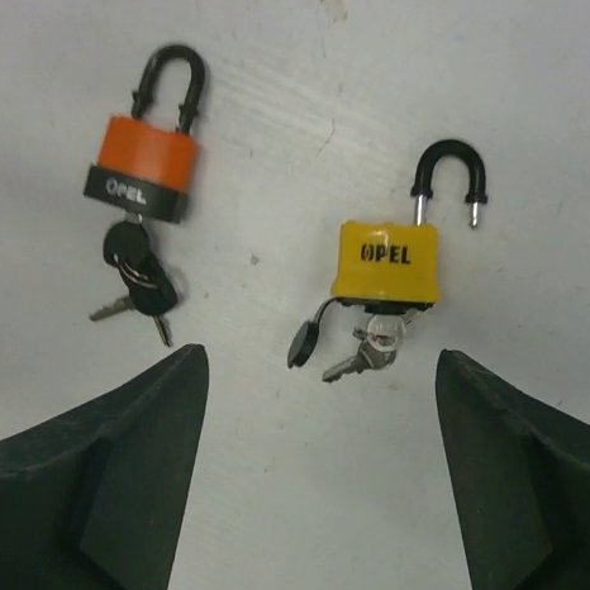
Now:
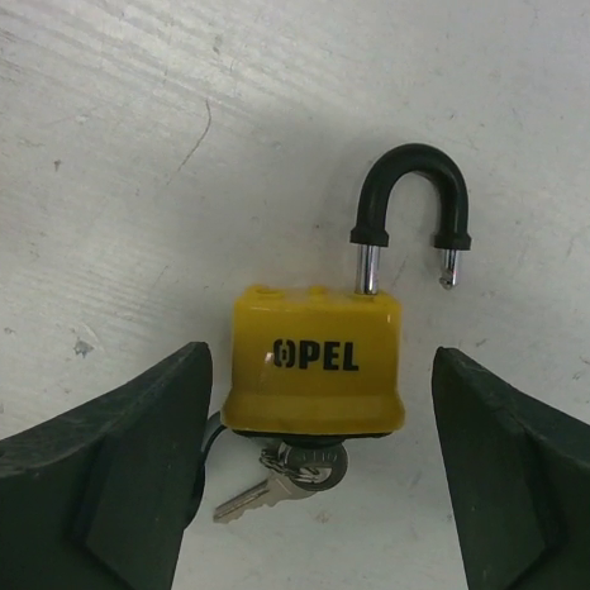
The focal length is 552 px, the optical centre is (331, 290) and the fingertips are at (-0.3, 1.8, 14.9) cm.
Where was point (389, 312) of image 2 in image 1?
[430, 232]
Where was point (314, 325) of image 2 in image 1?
[385, 236]
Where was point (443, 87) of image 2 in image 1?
[469, 108]
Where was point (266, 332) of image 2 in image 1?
[357, 240]
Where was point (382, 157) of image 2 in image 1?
[431, 145]
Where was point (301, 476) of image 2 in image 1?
[378, 347]
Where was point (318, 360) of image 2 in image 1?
[386, 256]
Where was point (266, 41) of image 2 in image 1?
[366, 86]
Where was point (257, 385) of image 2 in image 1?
[351, 270]
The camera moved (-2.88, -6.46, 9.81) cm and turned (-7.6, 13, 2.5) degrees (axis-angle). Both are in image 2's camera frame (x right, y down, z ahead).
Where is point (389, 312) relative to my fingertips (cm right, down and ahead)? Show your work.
Same point in image 1: (430, 232)
Lens distortion: small
Corrected for the turn = (430, 232) rotated by (7.6, -13, -2.5) degrees = (300, 156)
Shift in y = 156 - 312 = -156 px
Pixels from centre = 156 - 290 = -134 px
Depth = (focal length · move down - pixels from centre · move ahead) / shift = (552 · (-6.46) - (-134) · 9.81) / (-156) = (-3565.92 - (-1314.54)) / (-156) = -2251.38 / (-156) = 14.4 cm
Right of the camera = (x - centre x) · depth / focal length = (389 - 331) · 14.4 / 552 = 1.5 cm
Down from the camera = (y - centre y) · depth / focal length = (312 - 290) · 14.4 / 552 = 0.6 cm
From the fingertips = (right, down, depth) - fingertips = (1.5, 0.6, 14.4) - (-0.3, 1.8, 14.9) = (1.8, -1.2, -0.5) cm
Would the fingertips close on that exact spot? maybe
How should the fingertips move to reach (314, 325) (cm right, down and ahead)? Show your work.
Same point in image 1: (385, 236)
Lens distortion: small
Corrected for the turn = (385, 236) rotated by (7.6, -13, -2.5) degrees = (255, 160)
Shift in y = 160 - 325 = -165 px
Pixels from centre = 160 - 290 = -130 px
Depth = (focal length · move down - pixels from centre · move ahead) / shift = (552 · (-6.46) - (-130) · 9.81) / (-165) = (-3565.92 - (-1275.3)) / (-165) = -2290.62 / (-165) = 13.9 cm
Right of the camera = (x - centre x) · depth / focal length = (314 - 331) · 13.9 / 552 = -0.4 cm
Down from the camera = (y - centre y) · depth / focal length = (325 - 290) · 13.9 / 552 = 0.9 cm
From the fingertips = (right, down, depth) - fingertips = (-0.4, 0.9, 13.9) - (-0.3, 1.8, 14.9) = (-0.1, -0.9, -1.0) cm
Would the fingertips close on that exact spot? maybe
